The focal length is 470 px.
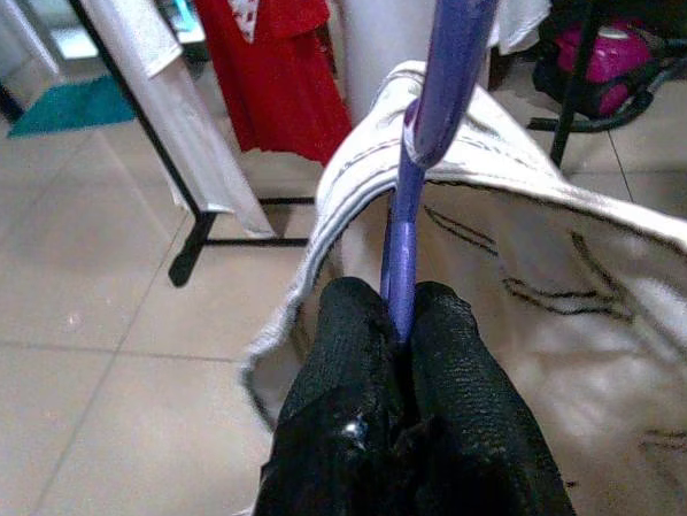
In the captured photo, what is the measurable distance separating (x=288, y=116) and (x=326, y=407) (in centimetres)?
81.1

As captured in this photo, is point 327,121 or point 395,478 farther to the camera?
point 327,121

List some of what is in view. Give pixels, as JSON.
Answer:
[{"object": "purple hanger", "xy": [426, 144]}]

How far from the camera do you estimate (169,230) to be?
3.686 ft

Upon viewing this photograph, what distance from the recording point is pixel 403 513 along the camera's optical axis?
2.44 inches

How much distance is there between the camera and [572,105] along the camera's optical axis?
2.730 feet

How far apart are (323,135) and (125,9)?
33.2cm

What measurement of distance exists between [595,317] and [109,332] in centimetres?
101.5

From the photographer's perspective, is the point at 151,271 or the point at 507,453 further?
the point at 151,271

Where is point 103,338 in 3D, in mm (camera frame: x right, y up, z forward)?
(-492, -165, 964)

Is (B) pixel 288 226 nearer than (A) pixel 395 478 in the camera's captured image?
No

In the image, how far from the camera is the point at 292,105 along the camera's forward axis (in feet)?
2.566

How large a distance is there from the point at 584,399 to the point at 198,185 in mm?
1018

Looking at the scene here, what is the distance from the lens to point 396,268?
0.086 m

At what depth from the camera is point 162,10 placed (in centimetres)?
67.1

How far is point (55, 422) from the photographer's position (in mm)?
872

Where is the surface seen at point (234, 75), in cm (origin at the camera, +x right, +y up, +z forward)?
(-19.6, 33.1, 84.1)

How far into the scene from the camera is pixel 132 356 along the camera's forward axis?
0.926m
